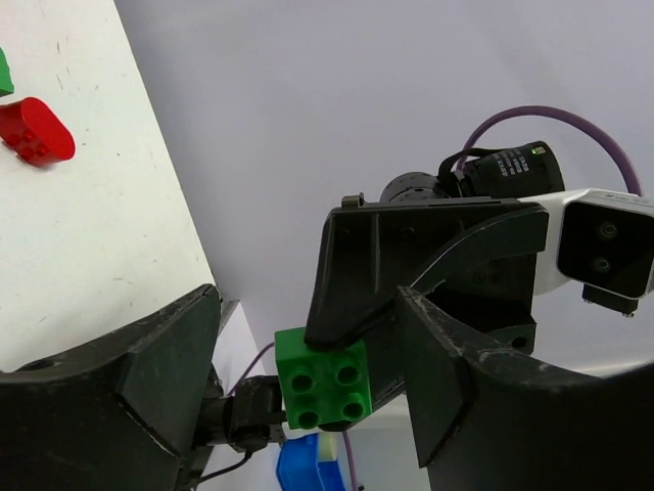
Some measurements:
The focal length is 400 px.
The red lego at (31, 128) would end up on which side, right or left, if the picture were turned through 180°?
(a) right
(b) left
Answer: a
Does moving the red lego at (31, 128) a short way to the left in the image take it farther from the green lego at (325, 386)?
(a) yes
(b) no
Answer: a
